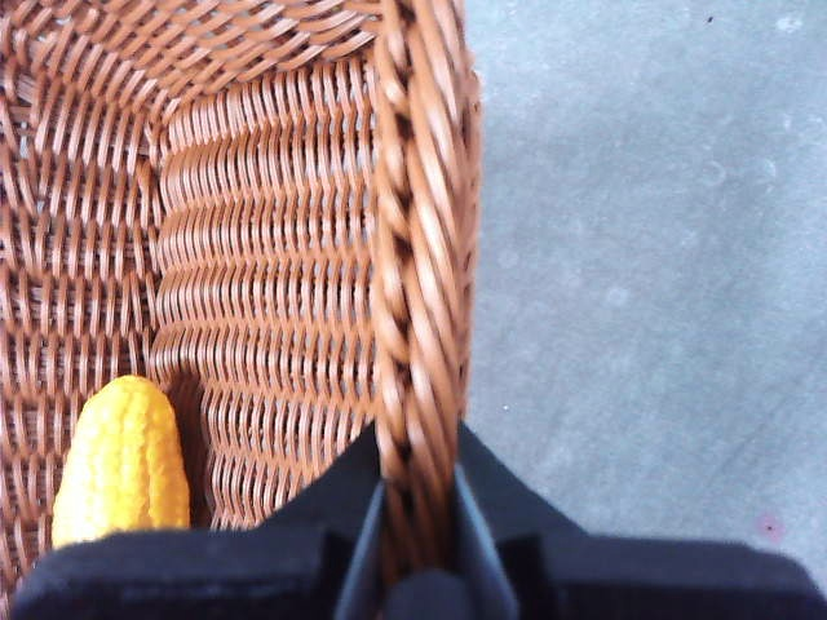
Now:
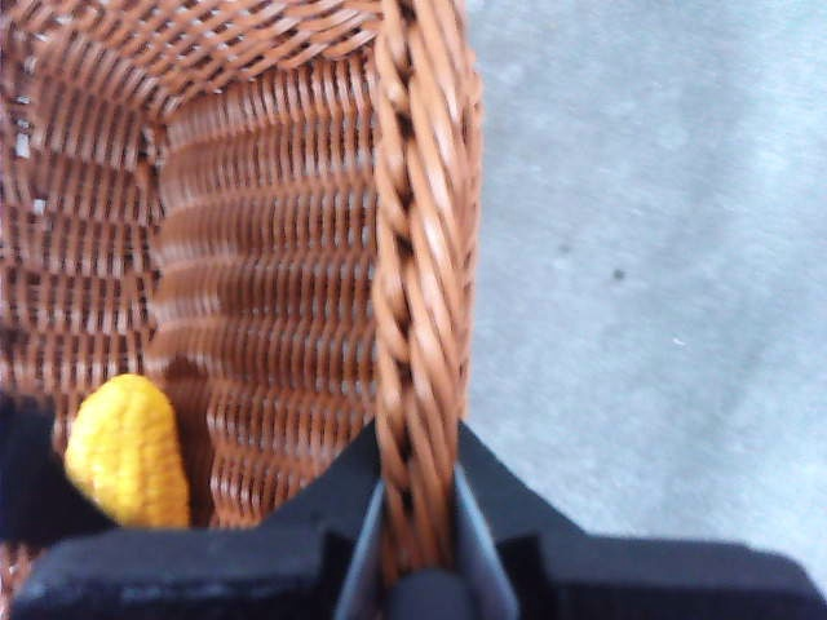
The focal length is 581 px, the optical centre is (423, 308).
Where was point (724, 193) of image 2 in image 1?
[540, 300]
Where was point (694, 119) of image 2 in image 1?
[523, 247]
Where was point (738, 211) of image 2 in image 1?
[549, 313]
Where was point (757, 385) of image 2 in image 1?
[559, 442]
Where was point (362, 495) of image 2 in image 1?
on the gripper
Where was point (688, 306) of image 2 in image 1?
[513, 381]
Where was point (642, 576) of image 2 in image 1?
on the gripper
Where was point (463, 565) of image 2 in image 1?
on the gripper
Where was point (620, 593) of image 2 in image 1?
on the gripper
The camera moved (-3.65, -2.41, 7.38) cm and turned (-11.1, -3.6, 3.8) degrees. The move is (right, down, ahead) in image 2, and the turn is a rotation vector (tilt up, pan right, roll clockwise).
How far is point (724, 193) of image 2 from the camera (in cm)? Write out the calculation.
In image 1: (540, 300)
Lens distortion: small
Without the rotation = (540, 300) rotated by (11.1, 3.6, -3.8) degrees = (577, 175)
Disparity in x = 577 - 724 = -147 px
Pixels from centre = 577 - 423 = 154 px
Depth = (focal length * move right - pixels from centre * move ahead) / disparity = (581 * (-3.65) - 154 * 7.38) / (-147) = (-2120.65 - 1136.52) / (-147) = -3257.17 / (-147) = 22.2 cm
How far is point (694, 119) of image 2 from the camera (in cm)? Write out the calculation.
In image 1: (523, 247)
Lens distortion: small
Without the rotation = (523, 247) rotated by (11.1, 3.6, -3.8) degrees = (558, 120)
Disparity in x = 558 - 694 = -136 px
Pixels from centre = 558 - 423 = 135 px
Depth = (focal length * move right - pixels from centre * move ahead) / disparity = (581 * (-3.65) - 135 * 7.38) / (-136) = (-2120.65 - 996.3) / (-136) = -3116.95 / (-136) = 22.9 cm
